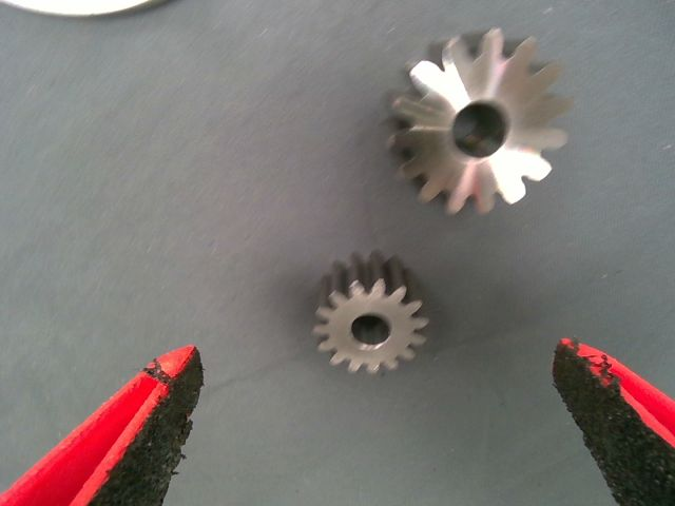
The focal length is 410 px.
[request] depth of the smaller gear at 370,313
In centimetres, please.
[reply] About 16.2 cm
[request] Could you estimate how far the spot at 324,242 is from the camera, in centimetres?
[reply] About 16.5 cm
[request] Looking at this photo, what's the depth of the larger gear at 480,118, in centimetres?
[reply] About 12.0 cm
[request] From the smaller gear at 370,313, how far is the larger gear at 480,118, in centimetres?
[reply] About 8.3 cm
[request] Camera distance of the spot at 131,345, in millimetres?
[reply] About 187 mm
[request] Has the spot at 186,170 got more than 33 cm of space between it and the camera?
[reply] No
